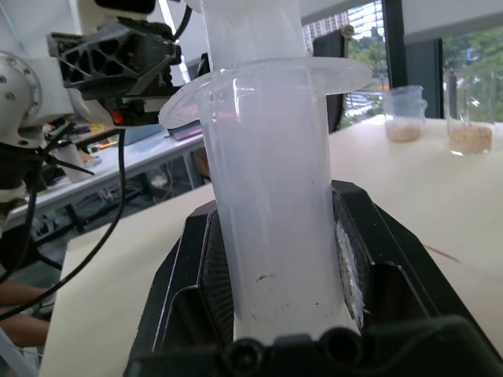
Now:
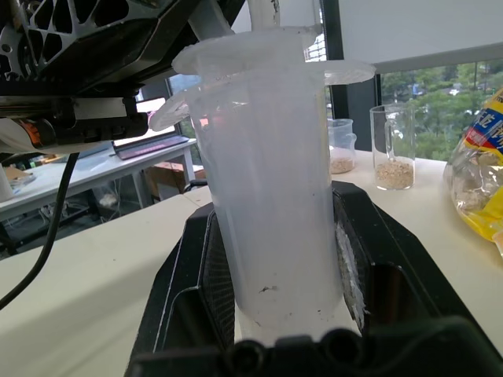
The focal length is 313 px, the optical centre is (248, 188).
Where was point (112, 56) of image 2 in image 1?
moved
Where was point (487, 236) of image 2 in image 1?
out of view
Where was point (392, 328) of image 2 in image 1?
on the gripper
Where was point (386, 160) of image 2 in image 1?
[461, 125]
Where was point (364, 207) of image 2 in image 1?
on the gripper
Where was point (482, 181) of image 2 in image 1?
out of view
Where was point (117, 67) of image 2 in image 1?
moved
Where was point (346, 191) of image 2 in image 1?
on the gripper
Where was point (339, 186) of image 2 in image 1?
on the gripper
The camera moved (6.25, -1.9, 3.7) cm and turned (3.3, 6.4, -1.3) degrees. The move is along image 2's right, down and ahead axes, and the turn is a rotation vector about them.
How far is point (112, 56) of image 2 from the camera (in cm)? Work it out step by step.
Match in image 1: it moved, so can't triangulate
Estimated depth ≈ 8.1 cm
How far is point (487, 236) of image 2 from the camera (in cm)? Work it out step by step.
Match in image 1: out of view, so can't triangulate
Estimated depth ≈ 29.0 cm
